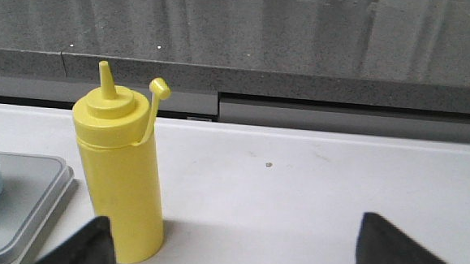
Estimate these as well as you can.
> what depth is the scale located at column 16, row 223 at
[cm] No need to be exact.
roughly 38 centimeters
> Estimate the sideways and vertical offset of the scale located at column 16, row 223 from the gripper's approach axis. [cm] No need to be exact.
left 21 centimeters and down 14 centimeters
